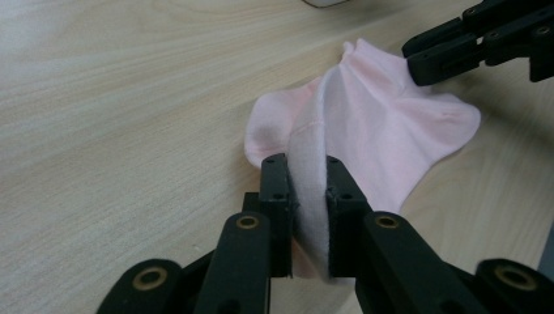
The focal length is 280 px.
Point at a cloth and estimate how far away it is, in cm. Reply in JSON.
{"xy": [367, 119], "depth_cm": 17.1}
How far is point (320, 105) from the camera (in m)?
0.12
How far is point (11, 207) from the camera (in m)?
0.10
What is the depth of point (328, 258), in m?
0.08
